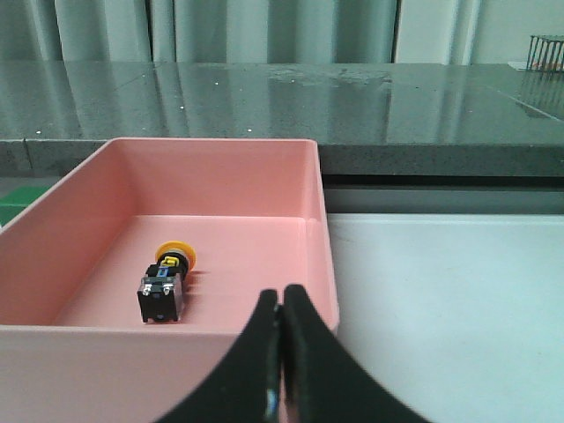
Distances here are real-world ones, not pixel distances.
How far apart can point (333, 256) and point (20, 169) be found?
39.6 cm

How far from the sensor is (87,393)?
0.248 metres

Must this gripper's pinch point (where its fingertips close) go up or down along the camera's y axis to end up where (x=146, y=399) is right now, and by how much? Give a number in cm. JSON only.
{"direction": "down", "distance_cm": 8.1}

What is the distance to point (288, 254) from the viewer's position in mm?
465

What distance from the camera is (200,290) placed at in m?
0.408

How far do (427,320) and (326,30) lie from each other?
2.907 feet

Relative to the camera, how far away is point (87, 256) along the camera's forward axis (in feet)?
1.411

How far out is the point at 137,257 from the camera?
0.459m

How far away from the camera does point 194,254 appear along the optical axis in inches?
16.60

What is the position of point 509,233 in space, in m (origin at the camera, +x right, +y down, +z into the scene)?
(0.271, 0.037, 0.513)

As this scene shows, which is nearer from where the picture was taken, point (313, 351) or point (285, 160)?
point (313, 351)

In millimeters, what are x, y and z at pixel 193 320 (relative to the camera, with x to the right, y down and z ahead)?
(-73, 102, 372)

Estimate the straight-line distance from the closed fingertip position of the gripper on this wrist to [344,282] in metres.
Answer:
0.320

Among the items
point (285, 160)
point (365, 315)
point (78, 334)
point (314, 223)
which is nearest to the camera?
point (78, 334)

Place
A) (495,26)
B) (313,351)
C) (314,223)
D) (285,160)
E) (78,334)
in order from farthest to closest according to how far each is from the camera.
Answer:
(495,26) > (285,160) > (314,223) > (78,334) > (313,351)

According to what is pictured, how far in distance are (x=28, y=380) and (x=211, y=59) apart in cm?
100.3

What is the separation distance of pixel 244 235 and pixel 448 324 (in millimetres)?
233

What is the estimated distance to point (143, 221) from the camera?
529 mm

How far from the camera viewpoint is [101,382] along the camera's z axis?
24.2 cm

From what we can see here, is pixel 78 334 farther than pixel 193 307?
No

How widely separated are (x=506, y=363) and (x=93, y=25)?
3.773 feet

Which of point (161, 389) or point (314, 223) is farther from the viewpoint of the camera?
point (314, 223)

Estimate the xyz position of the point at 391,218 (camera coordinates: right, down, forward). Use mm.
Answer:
(142, 21, 547)

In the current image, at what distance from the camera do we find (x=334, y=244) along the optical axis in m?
0.491

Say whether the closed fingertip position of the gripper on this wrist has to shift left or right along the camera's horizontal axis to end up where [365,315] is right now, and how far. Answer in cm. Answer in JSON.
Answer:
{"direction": "right", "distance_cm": 7.3}

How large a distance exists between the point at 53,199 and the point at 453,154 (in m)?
0.427

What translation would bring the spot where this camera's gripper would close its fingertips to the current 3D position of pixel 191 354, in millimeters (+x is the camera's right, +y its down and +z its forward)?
(-49, 49, 113)
